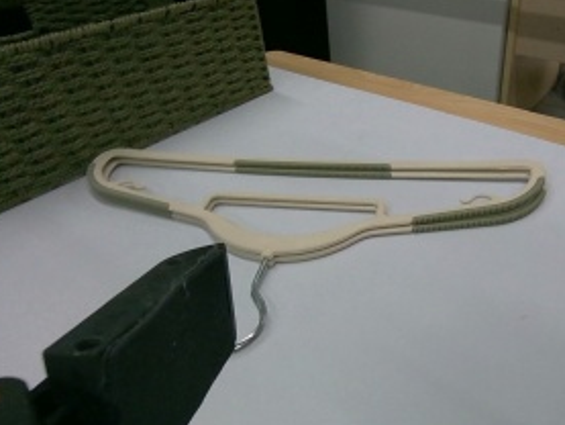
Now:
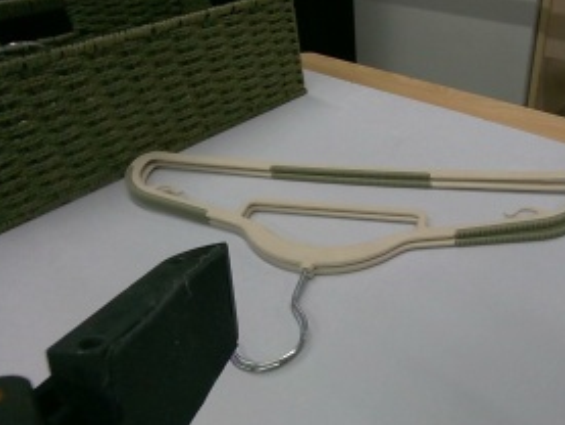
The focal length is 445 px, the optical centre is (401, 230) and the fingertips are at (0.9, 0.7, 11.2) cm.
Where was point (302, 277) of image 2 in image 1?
[262, 265]
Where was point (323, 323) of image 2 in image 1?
[284, 310]
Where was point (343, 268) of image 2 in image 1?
[303, 256]
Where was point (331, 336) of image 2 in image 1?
[293, 322]
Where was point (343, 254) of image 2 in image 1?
[303, 242]
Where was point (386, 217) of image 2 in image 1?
[346, 207]
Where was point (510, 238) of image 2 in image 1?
[465, 223]
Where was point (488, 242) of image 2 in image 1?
[444, 227]
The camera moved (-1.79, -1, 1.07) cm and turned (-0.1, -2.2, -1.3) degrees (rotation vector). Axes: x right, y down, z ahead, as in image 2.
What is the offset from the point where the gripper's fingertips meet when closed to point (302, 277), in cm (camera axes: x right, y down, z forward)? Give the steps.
Match in image 1: (262, 265)
Lens distortion: small
Corrected for the turn = (262, 265) rotated by (0.1, 2.2, 1.3) degrees = (280, 261)
Disparity in x = 280 - 302 = -22 px
Pixels from centre = 280 - 401 = -121 px
Depth = (focal length * move right - pixels from centre * move ahead) / disparity = (445 * (-1.79) - (-121) * 1.07) / (-22) = (-796.55 - (-129.47)) / (-22) = -667.08 / (-22) = 30.3 cm
Right of the camera = (x - centre x) * depth / focal length = (302 - 401) * 30.3 / 445 = -6.7 cm
Down from the camera = (y - centre y) * depth / focal length = (277 - 230) * 30.3 / 445 = 3.2 cm
Offset = (right, down, depth) - fingertips = (-6.7, 3.2, 30.3) - (0.9, 0.7, 11.2) = (-7.6, 2.5, 19.1) cm
Would closing now pinch that exact spot? no
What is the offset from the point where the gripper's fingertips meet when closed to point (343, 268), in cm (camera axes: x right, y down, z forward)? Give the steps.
Match in image 1: (303, 256)
Lens distortion: small
Corrected for the turn = (303, 256) rotated by (0.1, 2.2, 1.3) degrees = (320, 253)
Disparity in x = 320 - 343 = -23 px
Pixels from centre = 320 - 401 = -81 px
Depth = (focal length * move right - pixels from centre * move ahead) / disparity = (445 * (-1.79) - (-81) * 1.07) / (-23) = (-796.55 - (-86.67)) / (-23) = -709.88 / (-23) = 30.9 cm
Right of the camera = (x - centre x) * depth / focal length = (343 - 401) * 30.9 / 445 = -4.0 cm
Down from the camera = (y - centre y) * depth / focal length = (268 - 230) * 30.9 / 445 = 2.6 cm
Offset = (right, down, depth) - fingertips = (-4.0, 2.6, 30.9) - (0.9, 0.7, 11.2) = (-4.9, 1.9, 19.7) cm
Would closing now pinch that exact spot? no
